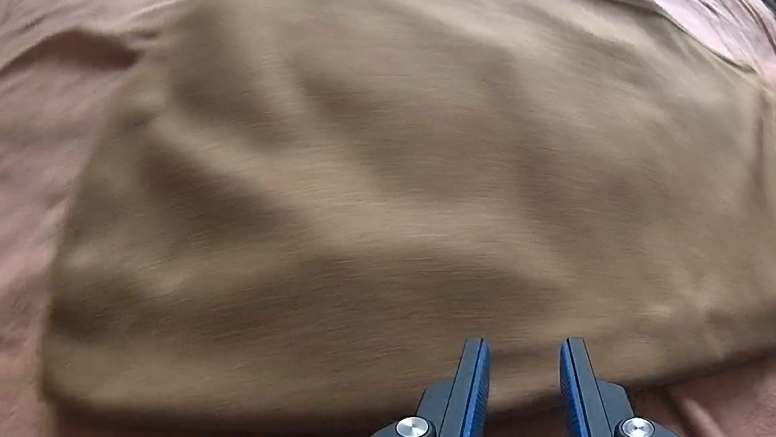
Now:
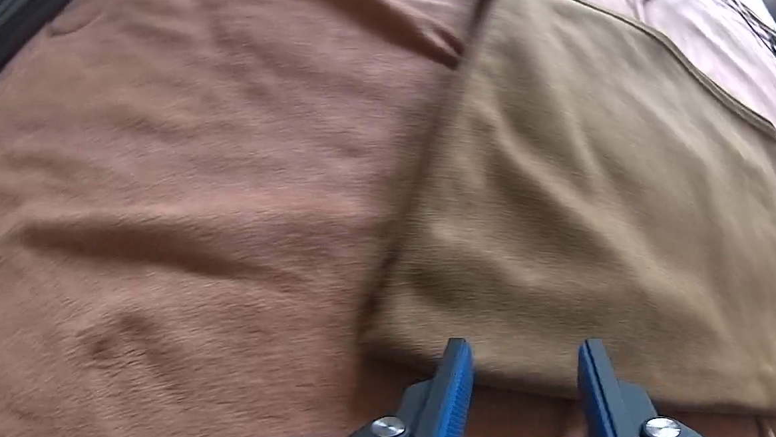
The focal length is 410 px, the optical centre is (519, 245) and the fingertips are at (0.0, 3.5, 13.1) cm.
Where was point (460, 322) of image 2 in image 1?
[105, 357]
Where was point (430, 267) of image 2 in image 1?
[65, 300]
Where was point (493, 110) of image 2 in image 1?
[157, 95]
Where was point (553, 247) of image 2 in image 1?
[205, 233]
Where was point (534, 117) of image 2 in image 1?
[206, 80]
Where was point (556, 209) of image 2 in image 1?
[214, 181]
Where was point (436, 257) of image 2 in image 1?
[70, 288]
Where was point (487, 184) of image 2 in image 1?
[132, 185]
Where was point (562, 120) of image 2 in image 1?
[251, 67]
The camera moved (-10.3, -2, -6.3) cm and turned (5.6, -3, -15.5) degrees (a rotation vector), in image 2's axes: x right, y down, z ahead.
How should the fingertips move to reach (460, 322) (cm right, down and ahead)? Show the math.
In image 1: (105, 357)
Lens distortion: too large to triangulate
Depth ≈ 13.8 cm
Right of the camera = (x − centre x) × depth ÷ focal length = (460 − 519) × 13.8 ÷ 410 = -2.0 cm
Down from the camera = (y − centre y) × depth ÷ focal length = (322 − 245) × 13.8 ÷ 410 = 2.6 cm
Offset = (right, down, depth) − fingertips = (-2.0, 2.6, 13.8) − (0.0, 3.5, 13.1) = (-2.0, -0.9, 0.7) cm
Between the fingers? maybe
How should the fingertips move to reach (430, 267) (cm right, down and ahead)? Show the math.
In image 1: (65, 300)
Lens distortion: too large to triangulate
Depth ≈ 13.7 cm
Right of the camera = (x − centre x) × depth ÷ focal length = (430 − 519) × 13.7 ÷ 410 = -3.0 cm
Down from the camera = (y − centre y) × depth ÷ focal length = (267 − 245) × 13.7 ÷ 410 = 0.7 cm
Offset = (right, down, depth) − fingertips = (-3.0, 0.7, 13.7) − (0.0, 3.5, 13.1) = (-3.0, -2.8, 0.6) cm
Between the fingers? no
